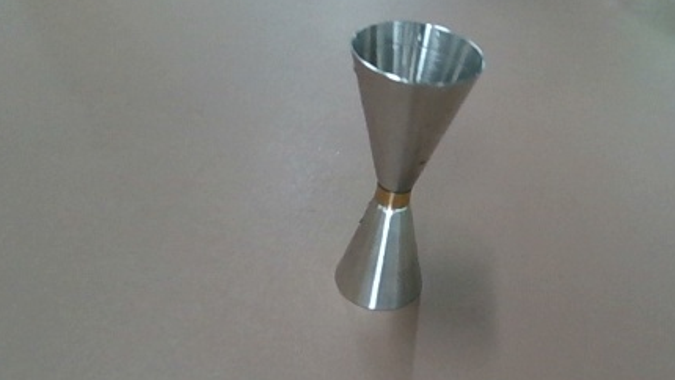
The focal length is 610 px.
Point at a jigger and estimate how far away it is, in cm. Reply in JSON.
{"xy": [416, 109], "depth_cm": 20.5}
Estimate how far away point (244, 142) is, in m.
0.359
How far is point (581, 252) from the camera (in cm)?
32.6
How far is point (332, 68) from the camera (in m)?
0.439
